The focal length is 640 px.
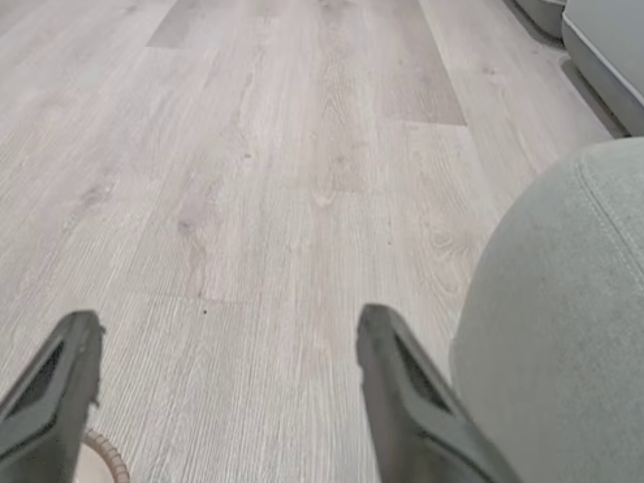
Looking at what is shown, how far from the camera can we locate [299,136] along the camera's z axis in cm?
126.4

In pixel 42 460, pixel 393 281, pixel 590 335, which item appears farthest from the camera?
pixel 393 281

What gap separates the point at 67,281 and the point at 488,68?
1.210m

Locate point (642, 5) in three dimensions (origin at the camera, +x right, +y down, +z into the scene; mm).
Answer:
(595, -443, 1306)

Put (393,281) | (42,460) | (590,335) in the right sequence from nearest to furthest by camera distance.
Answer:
(42,460) < (590,335) < (393,281)

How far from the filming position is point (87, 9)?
1.801 m

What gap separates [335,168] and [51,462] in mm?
1105

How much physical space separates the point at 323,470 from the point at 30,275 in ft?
1.537

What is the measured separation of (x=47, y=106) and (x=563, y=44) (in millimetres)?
1247

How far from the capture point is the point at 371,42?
5.768 ft

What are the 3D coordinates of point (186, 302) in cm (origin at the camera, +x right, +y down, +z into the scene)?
(-17.6, 8.1, 83.6)

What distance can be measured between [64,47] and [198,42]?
342 millimetres

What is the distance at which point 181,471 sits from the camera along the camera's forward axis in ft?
2.082

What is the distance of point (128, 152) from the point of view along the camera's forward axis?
1141 millimetres

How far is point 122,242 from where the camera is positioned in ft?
3.035

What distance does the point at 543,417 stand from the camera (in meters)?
0.422

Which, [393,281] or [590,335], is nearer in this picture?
[590,335]

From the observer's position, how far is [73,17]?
1731mm

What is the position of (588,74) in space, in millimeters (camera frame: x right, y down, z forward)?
(583, -369, 1534)

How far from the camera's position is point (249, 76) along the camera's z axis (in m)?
1.496

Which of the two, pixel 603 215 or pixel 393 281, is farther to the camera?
pixel 393 281

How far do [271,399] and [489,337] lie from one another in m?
0.287
